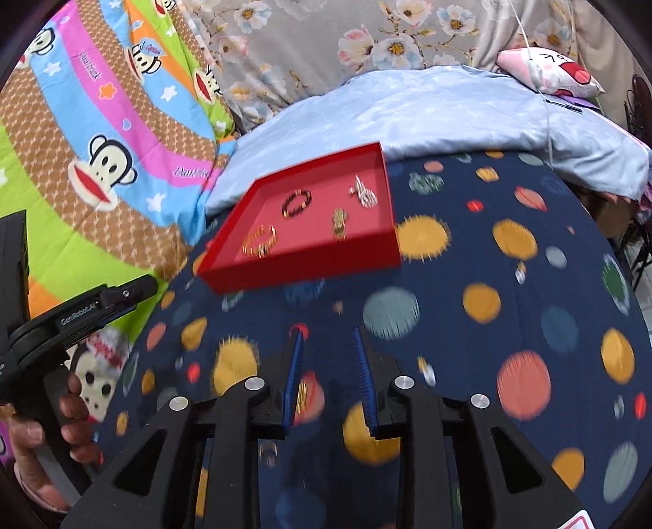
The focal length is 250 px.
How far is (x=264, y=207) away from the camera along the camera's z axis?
17.69 inches

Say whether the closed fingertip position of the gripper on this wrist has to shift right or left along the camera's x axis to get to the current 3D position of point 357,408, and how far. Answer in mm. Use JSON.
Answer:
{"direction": "right", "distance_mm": 21}

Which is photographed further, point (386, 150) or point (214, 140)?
point (214, 140)

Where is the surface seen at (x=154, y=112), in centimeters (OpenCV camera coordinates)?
(-56.2, -52.1, 54.3)

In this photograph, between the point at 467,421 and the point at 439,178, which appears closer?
the point at 467,421

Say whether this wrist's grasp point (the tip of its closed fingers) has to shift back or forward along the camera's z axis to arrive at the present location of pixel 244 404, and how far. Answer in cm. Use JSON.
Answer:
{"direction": "back", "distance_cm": 6.2}

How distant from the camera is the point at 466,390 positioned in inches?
5.71

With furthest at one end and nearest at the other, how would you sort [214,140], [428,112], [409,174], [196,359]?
[214,140] > [428,112] > [409,174] > [196,359]

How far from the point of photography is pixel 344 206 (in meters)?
0.351

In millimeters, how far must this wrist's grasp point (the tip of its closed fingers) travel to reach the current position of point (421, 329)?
98

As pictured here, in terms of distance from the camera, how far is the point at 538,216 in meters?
0.212

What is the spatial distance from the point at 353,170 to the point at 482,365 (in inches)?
14.17

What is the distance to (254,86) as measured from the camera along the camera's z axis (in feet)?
3.007

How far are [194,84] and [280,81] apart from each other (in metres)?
0.403

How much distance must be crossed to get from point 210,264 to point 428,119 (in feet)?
1.623

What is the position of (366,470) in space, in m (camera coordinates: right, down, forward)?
(0.026, 0.135, 0.132)

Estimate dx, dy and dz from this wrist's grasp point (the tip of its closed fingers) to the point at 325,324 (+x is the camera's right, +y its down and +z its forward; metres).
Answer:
(-0.003, 0.010, 0.100)

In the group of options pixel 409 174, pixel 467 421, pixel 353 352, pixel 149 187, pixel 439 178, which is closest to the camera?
pixel 467 421

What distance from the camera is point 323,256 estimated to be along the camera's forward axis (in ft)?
0.788

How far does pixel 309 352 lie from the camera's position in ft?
0.708

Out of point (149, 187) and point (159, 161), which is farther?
point (159, 161)

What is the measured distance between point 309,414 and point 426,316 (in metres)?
0.124

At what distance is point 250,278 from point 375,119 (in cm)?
47.3

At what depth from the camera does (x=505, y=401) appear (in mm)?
126

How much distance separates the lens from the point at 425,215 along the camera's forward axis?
279 mm

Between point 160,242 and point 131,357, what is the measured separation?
0.253 meters

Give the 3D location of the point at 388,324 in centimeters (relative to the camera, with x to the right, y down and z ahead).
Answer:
(5.1, 4.3, 20.6)
